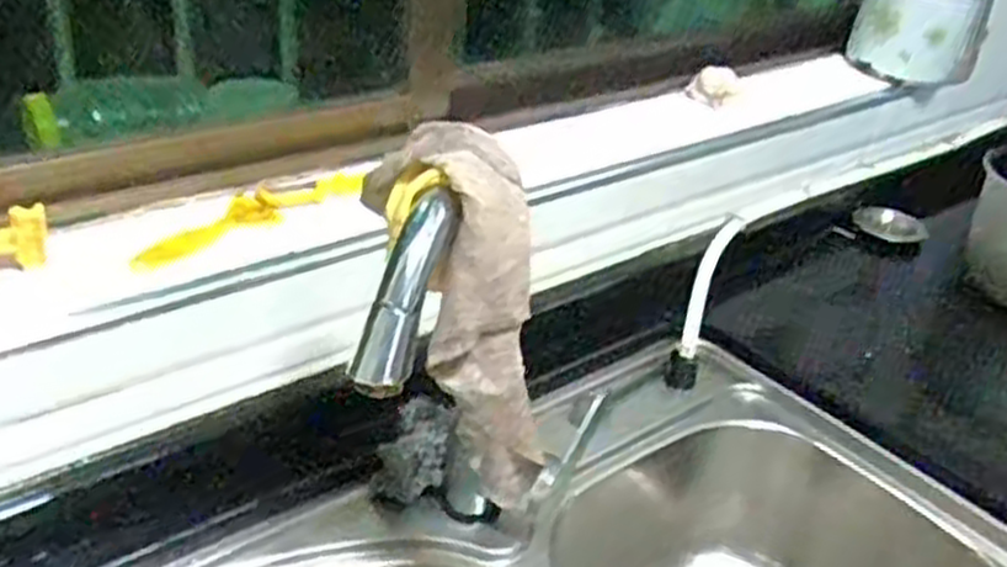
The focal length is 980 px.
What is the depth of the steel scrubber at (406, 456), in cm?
76.8
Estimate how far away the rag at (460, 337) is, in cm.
57.9
